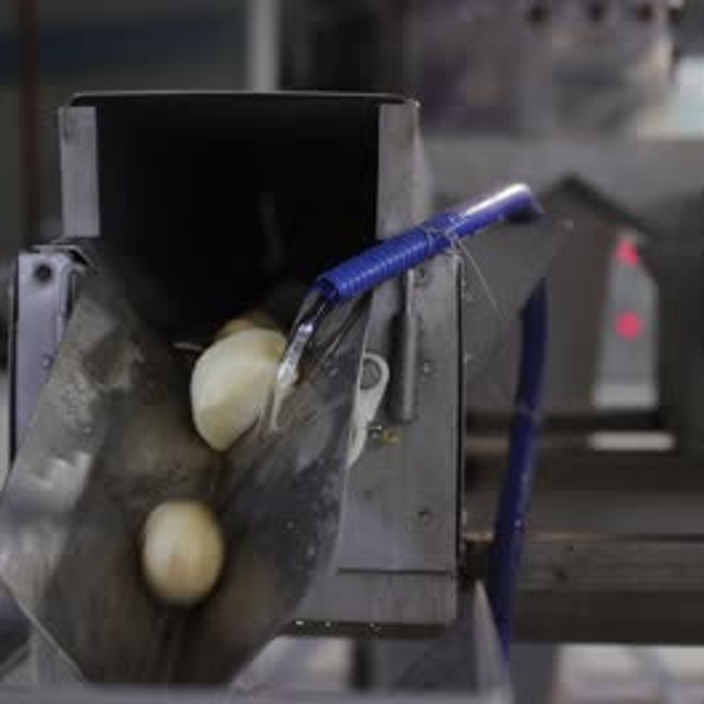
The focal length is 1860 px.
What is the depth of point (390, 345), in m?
1.199
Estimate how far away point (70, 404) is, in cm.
116.1
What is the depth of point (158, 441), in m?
1.228
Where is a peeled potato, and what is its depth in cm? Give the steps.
Position in the image: (233, 385)
Edges: (206, 441), (262, 332)
Span in the image = √((262 - 206)² + (441 - 332)²) = 123 px
Actual span ≈ 8.0 cm
Depth = focal length × actual span / span in the image = 1860 × 8.0 / 123 = 121.0 cm
